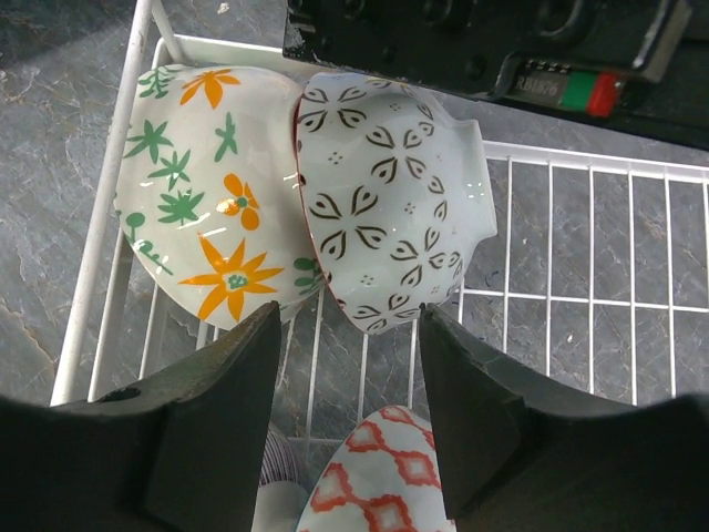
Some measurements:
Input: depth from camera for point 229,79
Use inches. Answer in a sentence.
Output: The range from the camera to point 229,79 is 6.1 in.
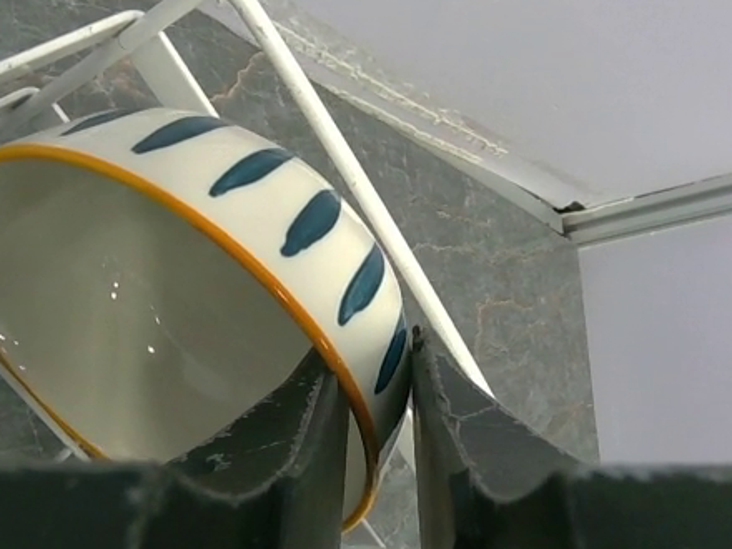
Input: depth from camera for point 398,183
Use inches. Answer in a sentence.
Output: The range from the camera to point 398,183 is 16.5 in.
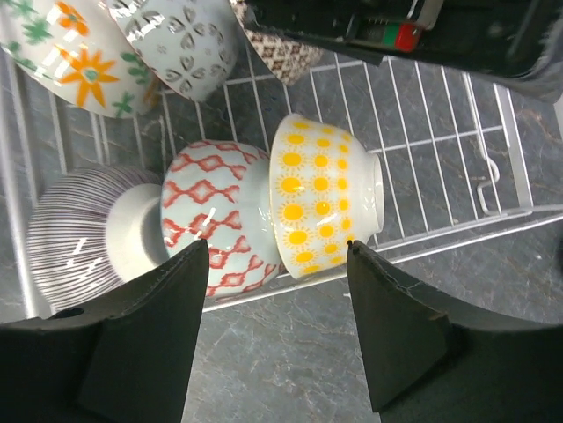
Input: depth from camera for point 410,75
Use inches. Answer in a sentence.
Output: The range from the camera to point 410,75 is 14.7 in.
